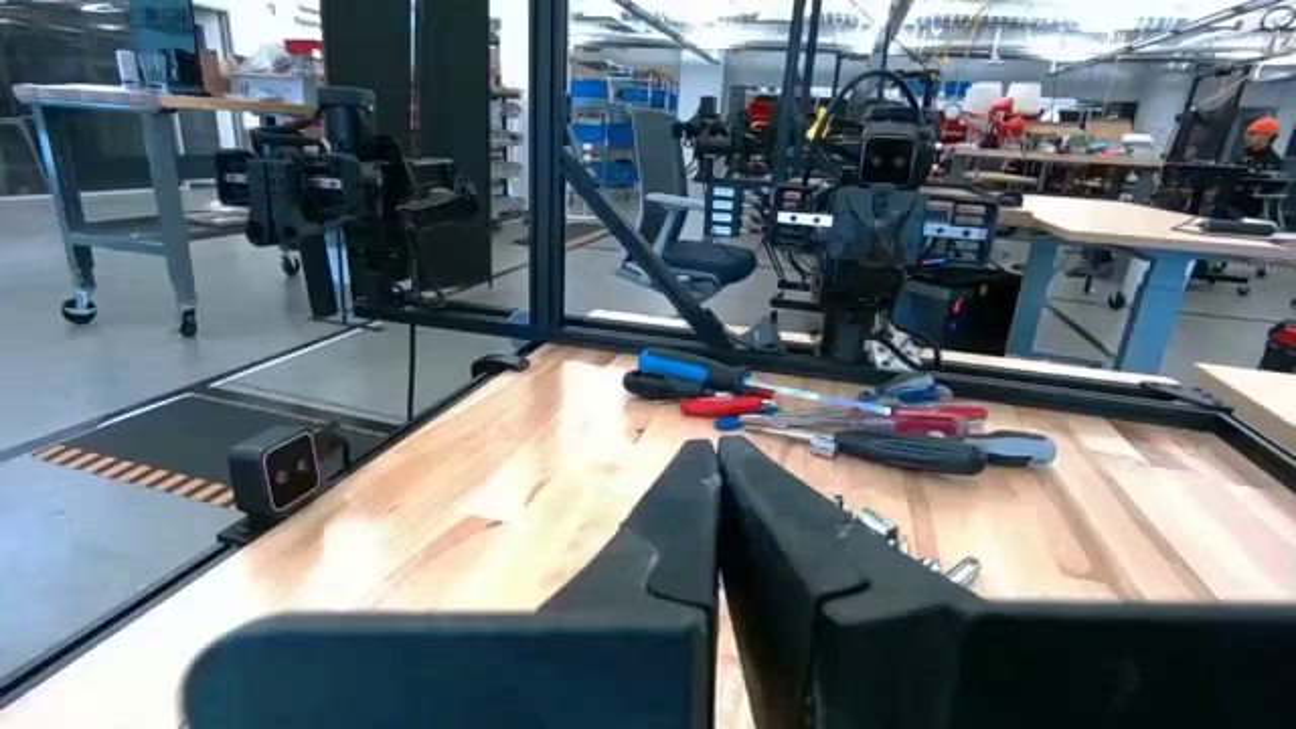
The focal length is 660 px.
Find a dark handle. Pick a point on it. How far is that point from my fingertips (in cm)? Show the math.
Where the fingertips would meet: pixel (709, 472), depth ≈ 10.9 cm
Dark handle: pixel (920, 454), depth ≈ 52.0 cm
Ahead = object depth − fingertip depth = 52.0 − 10.9 = 41.1 cm
Right of the fingertips ≈ 20.7 cm
Down from the fingertips ≈ 5.6 cm
Straight-line distance = √(ahead² + right² + down²) = √(41.1² + 20.7² + 5.6²) = 46.4 cm
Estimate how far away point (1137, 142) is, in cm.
326.4
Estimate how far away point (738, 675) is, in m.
0.318
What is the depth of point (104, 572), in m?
1.198
